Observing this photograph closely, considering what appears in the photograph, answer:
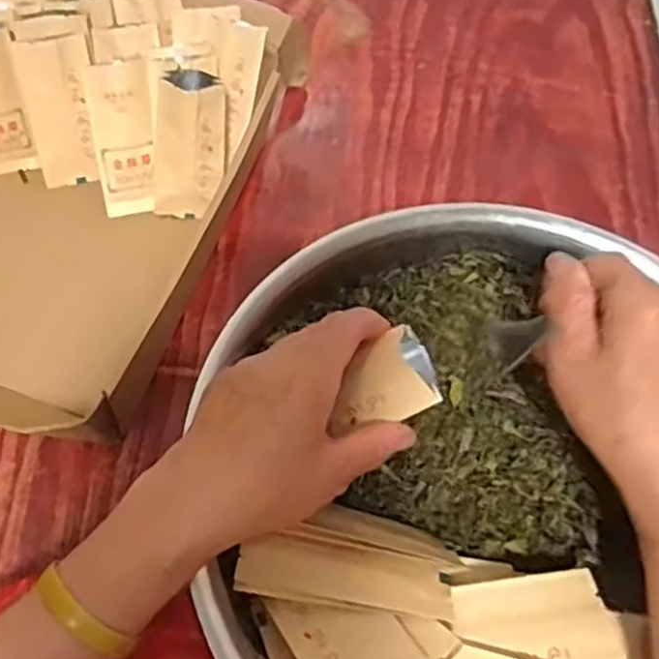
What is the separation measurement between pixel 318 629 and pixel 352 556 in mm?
41

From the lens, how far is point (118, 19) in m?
0.500

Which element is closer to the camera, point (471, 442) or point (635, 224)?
point (471, 442)

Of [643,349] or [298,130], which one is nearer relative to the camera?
[643,349]

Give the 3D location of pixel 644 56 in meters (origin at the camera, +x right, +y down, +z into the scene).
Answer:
(0.253, -0.227, 0.658)

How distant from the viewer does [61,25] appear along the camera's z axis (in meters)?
0.479

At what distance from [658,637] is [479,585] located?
81 millimetres

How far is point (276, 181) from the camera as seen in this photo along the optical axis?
56.9 centimetres

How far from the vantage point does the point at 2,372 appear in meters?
0.472

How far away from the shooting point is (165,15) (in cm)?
50.7

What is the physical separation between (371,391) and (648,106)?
0.404 m

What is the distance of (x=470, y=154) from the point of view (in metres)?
0.602

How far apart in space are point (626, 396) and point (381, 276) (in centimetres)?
16.4

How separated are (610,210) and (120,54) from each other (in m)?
0.379

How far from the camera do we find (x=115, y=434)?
467 mm

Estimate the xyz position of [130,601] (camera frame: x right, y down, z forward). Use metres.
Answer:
(-0.091, 0.122, 0.319)

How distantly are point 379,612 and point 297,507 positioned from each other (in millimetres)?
79

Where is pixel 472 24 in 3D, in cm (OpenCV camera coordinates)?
(11.7, -26.3, 65.5)

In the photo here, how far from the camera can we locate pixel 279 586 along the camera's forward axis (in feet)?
1.230

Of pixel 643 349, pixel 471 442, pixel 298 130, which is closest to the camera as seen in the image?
pixel 643 349

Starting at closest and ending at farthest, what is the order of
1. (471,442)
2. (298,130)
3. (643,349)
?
(643,349)
(471,442)
(298,130)

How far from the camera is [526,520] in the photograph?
42.6 cm

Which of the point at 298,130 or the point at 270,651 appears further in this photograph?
the point at 298,130
